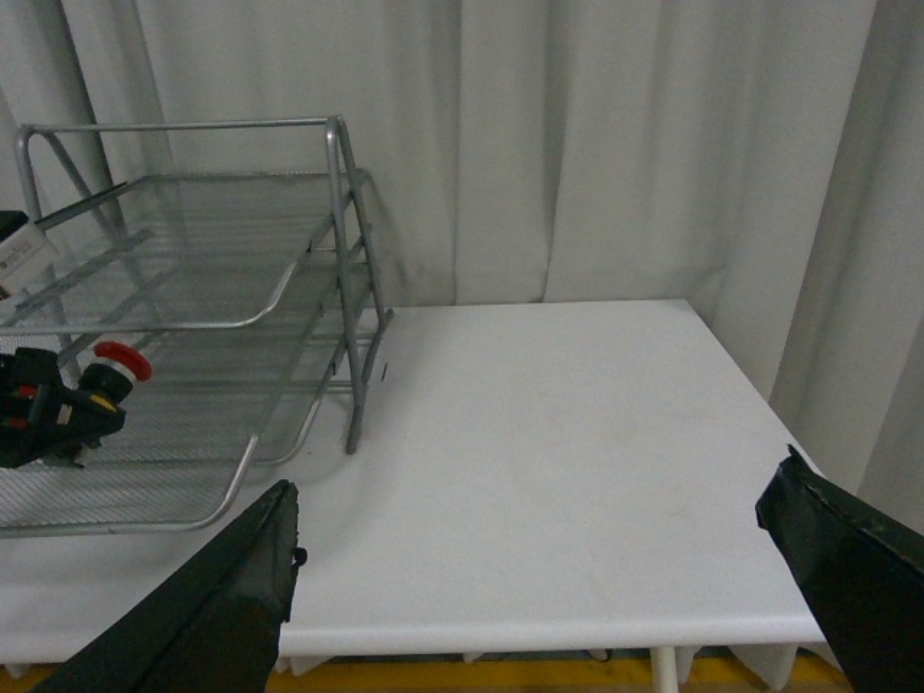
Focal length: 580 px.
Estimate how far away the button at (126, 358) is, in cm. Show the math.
Real size: about 4.3 cm
Endpoints: (98, 342), (151, 373)
Size in the image = sqrt((151 - 98)^2 + (373 - 342)^2) = 61 px
Distance = focal length * real size / size in the image = 580 * 4.3 / 61 = 40.9 cm
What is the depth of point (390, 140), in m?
0.63
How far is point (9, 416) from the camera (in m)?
0.32
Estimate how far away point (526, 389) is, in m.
0.59
